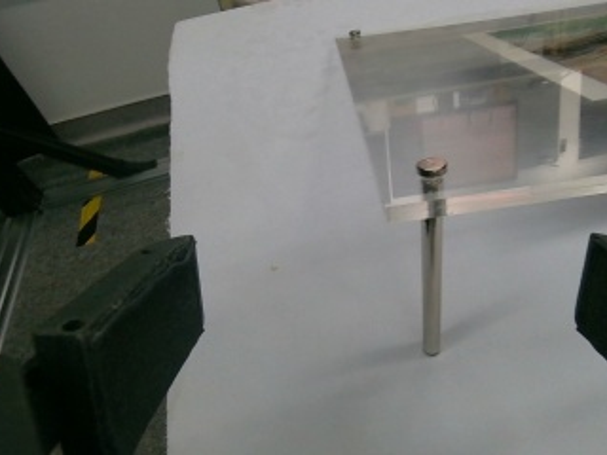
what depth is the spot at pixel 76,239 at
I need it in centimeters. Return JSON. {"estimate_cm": 114.1}
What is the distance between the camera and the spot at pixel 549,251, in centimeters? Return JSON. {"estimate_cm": 15.8}
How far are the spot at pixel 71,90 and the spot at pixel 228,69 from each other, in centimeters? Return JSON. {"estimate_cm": 111.6}
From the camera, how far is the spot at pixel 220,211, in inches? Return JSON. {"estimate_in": 8.4}
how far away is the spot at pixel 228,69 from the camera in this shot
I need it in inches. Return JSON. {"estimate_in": 12.2}
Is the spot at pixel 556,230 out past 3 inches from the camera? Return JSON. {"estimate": true}
